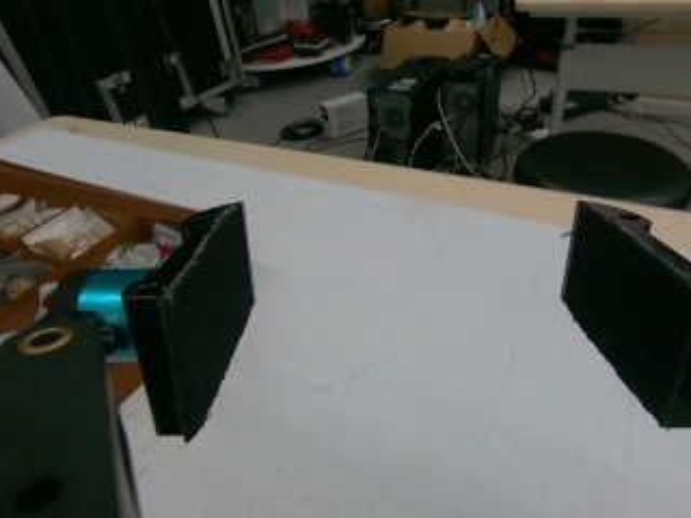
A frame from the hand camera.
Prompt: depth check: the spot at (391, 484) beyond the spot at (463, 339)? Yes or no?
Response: No.

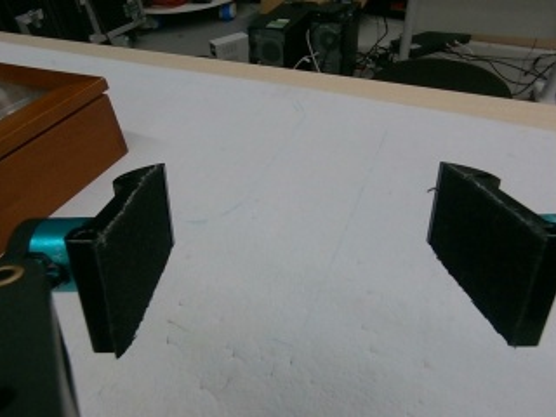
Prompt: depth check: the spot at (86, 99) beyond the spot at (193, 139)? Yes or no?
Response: No.

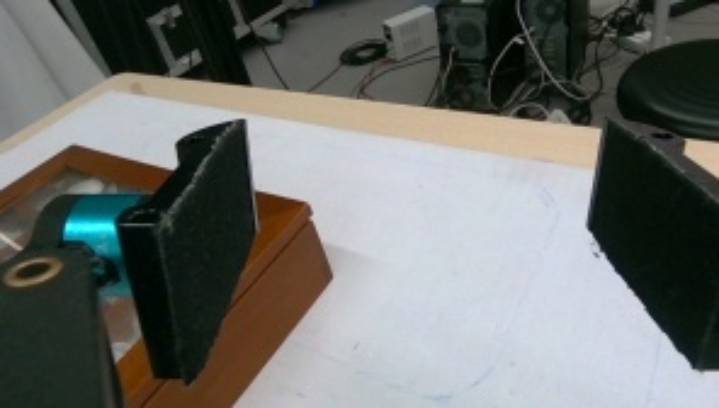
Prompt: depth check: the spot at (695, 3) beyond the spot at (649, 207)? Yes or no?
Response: Yes.

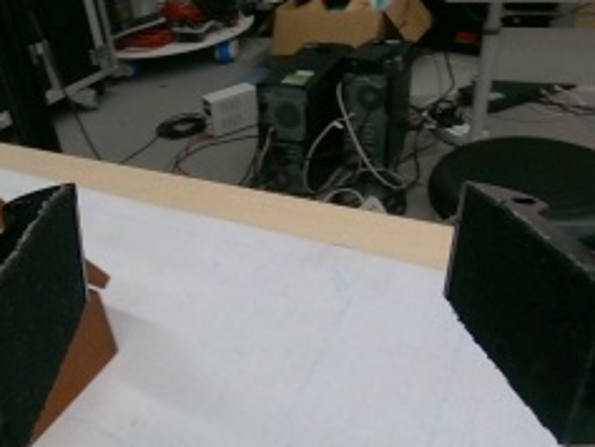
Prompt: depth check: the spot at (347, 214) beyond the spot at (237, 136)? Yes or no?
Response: No.

